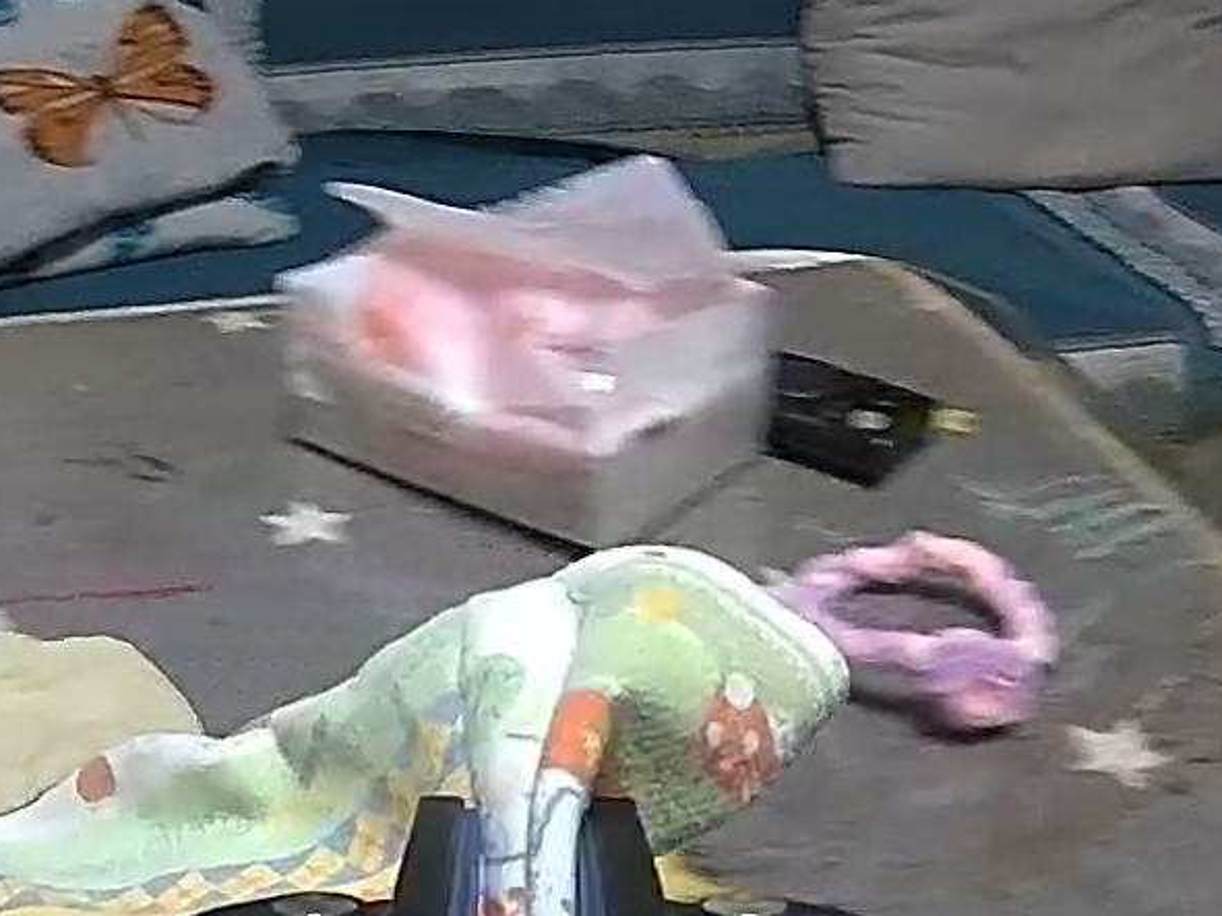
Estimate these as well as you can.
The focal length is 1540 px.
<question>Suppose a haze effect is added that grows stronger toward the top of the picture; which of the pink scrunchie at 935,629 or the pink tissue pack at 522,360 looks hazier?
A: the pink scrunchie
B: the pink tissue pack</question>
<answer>B</answer>
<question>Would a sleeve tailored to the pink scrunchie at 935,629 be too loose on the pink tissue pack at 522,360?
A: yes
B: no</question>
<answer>B</answer>
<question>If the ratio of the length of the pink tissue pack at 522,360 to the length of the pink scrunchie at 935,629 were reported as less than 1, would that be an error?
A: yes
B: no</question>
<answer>A</answer>
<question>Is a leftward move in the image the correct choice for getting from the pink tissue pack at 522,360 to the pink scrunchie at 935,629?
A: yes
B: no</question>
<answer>B</answer>
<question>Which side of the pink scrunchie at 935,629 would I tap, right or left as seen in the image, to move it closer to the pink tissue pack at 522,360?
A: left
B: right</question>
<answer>B</answer>
